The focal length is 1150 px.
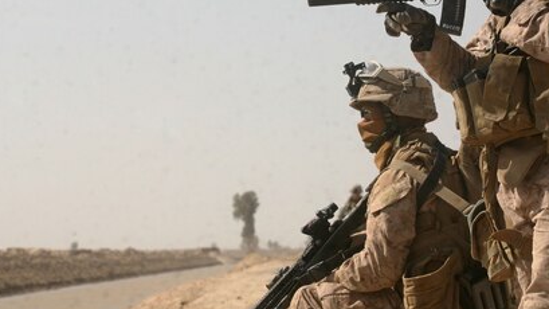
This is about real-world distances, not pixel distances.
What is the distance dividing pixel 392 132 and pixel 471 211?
95 centimetres

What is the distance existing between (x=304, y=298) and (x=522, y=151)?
151cm

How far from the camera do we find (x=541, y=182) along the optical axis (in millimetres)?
4544

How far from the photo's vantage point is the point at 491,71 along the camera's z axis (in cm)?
460

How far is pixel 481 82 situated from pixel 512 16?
0.99 feet

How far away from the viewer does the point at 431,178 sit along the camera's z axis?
562 centimetres

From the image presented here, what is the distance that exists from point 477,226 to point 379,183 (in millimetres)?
723

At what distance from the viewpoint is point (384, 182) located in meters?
5.70

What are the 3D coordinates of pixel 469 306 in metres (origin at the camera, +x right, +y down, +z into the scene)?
(0.93, 0.73, 5.59)

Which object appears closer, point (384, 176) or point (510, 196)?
point (510, 196)

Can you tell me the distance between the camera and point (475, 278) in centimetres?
559

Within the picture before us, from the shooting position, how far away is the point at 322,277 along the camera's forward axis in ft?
20.8

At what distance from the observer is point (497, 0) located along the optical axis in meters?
4.63

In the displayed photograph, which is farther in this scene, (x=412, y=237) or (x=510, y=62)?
(x=412, y=237)

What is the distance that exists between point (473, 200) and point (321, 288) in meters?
0.86

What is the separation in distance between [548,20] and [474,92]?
41 centimetres

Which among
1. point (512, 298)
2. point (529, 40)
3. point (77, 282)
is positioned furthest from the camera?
point (77, 282)

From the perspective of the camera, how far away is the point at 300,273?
6.35 metres

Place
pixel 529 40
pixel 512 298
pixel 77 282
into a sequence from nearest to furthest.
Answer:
pixel 529 40 → pixel 512 298 → pixel 77 282

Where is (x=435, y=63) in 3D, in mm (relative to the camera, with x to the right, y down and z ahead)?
(658, -371, 4746)

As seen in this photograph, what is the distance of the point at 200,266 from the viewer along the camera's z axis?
76.1 m

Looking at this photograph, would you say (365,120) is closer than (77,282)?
Yes

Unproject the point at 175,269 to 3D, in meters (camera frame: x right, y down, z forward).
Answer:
(-6.13, 7.09, 71.12)
